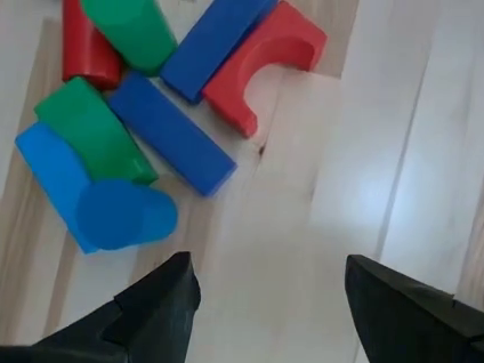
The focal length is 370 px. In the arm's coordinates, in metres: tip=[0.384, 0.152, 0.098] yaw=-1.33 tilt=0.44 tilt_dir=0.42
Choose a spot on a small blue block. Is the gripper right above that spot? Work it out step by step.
Small blue block: at (143, 107)
Going straight down, the gripper lands at: (273, 253)
Gap right in the picture ≈ -0.068 m
Gap up in the picture ≈ 0.078 m
Picture right, in the arm's axes = (cos(yaw), sin(yaw)) = (cos(-1.33), sin(-1.33)) = (0.238, -0.971)
Picture up, in the arm's axes = (-sin(yaw), cos(yaw)) = (0.971, 0.238)
Move = gap right × picture right + gap up × picture up = -0.068 × (0.238, -0.971) + 0.078 × (0.971, 0.238) = (0.060, 0.085) m
New position = tip + move = (0.384, 0.152) + (0.060, 0.085) = (0.444, 0.237) m
Length of the move = √(0.060² + 0.085²) = 0.104 m
Lined up (within 0.02 m)? 0.104 ≥ 0.02, so no
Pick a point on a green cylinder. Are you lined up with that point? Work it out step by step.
Green cylinder: at (127, 18)
Going straight down, the gripper lands at: (273, 253)
Gap right in the picture ≈ -0.060 m
Gap up in the picture ≈ 0.099 m
Picture right, in the arm's axes = (cos(yaw), sin(yaw)) = (cos(-1.33), sin(-1.33)) = (0.238, -0.971)
Picture up, in the arm's axes = (-sin(yaw), cos(yaw)) = (0.971, 0.238)
Move = gap right × picture right + gap up × picture up = -0.060 × (0.238, -0.971) + 0.099 × (0.971, 0.238) = (0.082, 0.082) m
New position = tip + move = (0.384, 0.152) + (0.082, 0.082) = (0.466, 0.234) m
Length of the move = √(0.082² + 0.082²) = 0.116 m
Lined up (within 0.02 m)? 0.116 ≥ 0.02, so no
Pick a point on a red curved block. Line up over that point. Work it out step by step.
Red curved block: at (287, 41)
Going straight down, the gripper lands at: (273, 253)
Gap right in the picture ≈ 0.007 m
Gap up in the picture ≈ 0.105 m
Picture right, in the arm's axes = (cos(yaw), sin(yaw)) = (cos(-1.33), sin(-1.33)) = (0.238, -0.971)
Picture up, in the arm's axes = (-sin(yaw), cos(yaw)) = (0.971, 0.238)
Move = gap right × picture right + gap up × picture up = 0.007 × (0.238, -0.971) + 0.105 × (0.971, 0.238) = (0.104, 0.018) m
New position = tip + move = (0.384, 0.152) + (0.104, 0.018) = (0.488, 0.170) m
Length of the move = √(0.104² + 0.018²) = 0.106 m
Lined up before moving (within 0.02 m)? 0.106 ≥ 0.02, so no
